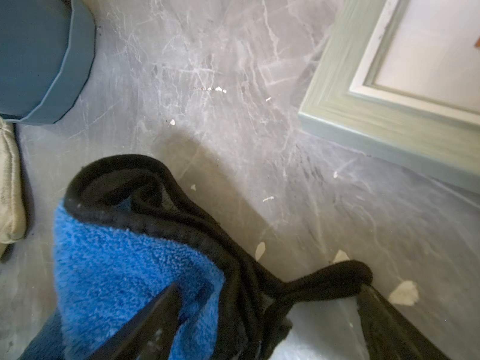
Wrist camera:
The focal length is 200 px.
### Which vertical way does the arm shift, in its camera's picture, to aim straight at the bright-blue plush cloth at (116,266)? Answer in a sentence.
It's up.

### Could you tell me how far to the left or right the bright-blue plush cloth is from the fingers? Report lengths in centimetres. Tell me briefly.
Maybe 6.7 cm left.

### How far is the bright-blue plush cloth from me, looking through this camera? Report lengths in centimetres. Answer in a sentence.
The depth is 9.3 cm.

